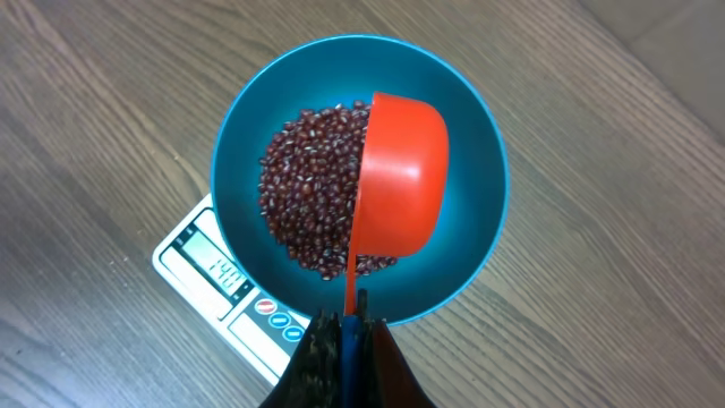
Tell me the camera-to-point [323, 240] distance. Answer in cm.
24.6 centimeters.

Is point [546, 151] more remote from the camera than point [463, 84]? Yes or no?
Yes.

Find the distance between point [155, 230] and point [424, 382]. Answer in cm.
24.6 centimeters.

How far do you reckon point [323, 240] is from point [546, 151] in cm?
22.2 centimeters.

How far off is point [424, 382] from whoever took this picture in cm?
29.2 centimeters.

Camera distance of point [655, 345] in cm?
31.3 centimeters.

